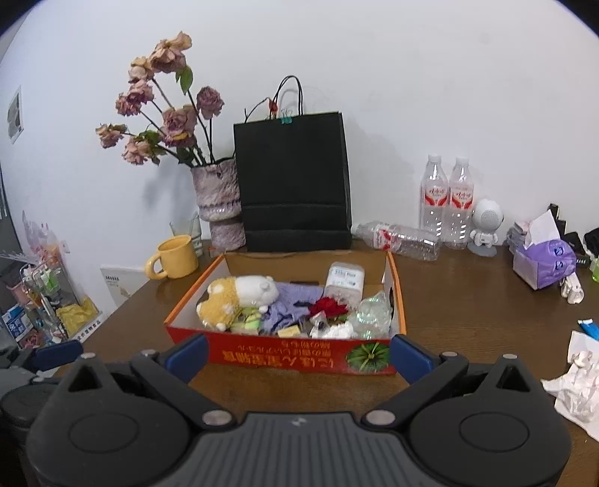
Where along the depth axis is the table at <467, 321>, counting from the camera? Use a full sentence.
Looking through the camera, the table at <467, 321> is about 0.398 m away.
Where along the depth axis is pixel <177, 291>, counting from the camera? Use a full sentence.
Looking through the camera, pixel <177, 291> is about 0.593 m away.
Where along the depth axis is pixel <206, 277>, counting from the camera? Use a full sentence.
Looking through the camera, pixel <206, 277> is about 0.489 m away.
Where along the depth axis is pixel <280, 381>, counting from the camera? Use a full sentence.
Looking through the camera, pixel <280, 381> is about 0.351 m away.
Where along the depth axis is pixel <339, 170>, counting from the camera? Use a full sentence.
Looking through the camera, pixel <339, 170> is about 0.550 m away.
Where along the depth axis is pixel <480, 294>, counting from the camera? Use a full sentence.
Looking through the camera, pixel <480, 294> is about 0.455 m away.
